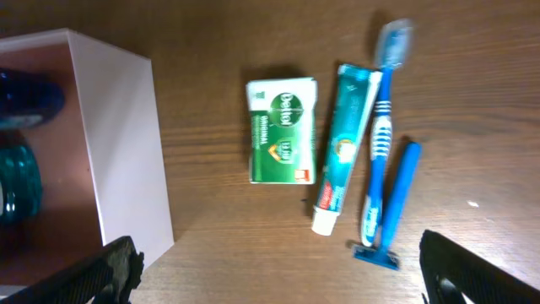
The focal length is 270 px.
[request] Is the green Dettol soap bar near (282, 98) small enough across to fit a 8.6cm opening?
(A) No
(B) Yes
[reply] (B) Yes
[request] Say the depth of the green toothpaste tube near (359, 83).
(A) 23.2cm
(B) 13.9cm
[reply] (A) 23.2cm
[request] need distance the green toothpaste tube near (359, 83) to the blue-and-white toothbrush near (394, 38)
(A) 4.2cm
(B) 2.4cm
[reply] (A) 4.2cm
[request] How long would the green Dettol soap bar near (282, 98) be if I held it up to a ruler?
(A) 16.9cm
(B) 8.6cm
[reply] (B) 8.6cm
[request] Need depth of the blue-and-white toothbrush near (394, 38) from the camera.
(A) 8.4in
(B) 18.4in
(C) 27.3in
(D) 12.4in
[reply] (A) 8.4in
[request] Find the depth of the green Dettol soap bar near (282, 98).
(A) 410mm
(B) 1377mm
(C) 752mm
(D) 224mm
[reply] (D) 224mm
